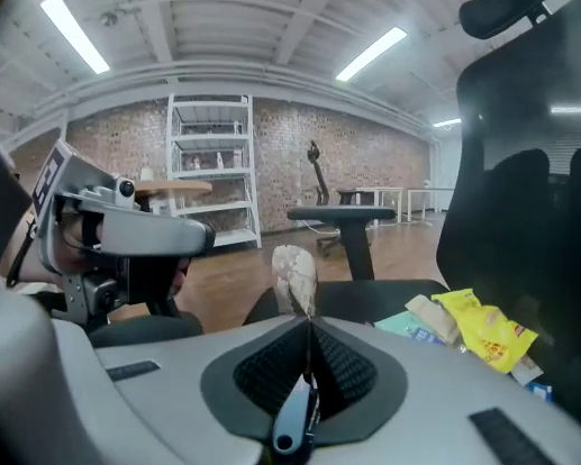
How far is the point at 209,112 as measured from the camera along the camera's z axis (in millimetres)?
1731

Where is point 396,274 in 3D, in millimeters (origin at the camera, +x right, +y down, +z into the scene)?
(808, 333, 1137)

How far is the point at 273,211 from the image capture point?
2.596m

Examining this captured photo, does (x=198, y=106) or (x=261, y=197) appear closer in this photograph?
(x=198, y=106)

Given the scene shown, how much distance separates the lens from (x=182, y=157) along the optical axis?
6.626 feet

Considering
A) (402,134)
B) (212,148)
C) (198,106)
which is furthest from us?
(402,134)

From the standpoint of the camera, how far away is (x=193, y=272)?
5.045 feet

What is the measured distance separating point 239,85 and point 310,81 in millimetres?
1123

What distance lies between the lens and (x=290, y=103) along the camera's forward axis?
2377mm

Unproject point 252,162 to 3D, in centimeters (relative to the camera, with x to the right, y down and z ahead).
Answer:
(-44.4, -79.1, 183.4)

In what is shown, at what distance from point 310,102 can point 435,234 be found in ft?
9.559

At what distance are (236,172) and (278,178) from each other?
0.835 m

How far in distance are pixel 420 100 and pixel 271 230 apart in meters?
4.091

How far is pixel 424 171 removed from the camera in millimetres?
3654

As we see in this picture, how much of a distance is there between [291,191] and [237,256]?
4.362 feet

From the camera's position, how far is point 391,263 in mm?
1320

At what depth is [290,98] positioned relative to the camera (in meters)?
2.325

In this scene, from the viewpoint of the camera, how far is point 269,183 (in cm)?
250.0

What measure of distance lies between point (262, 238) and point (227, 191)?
84.2 cm

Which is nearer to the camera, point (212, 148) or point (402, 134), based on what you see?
point (212, 148)

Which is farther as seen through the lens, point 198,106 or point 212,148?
point 212,148

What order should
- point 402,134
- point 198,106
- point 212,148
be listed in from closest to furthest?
point 198,106, point 212,148, point 402,134

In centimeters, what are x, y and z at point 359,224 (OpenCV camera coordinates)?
(14.5, -1.8, 34.0)
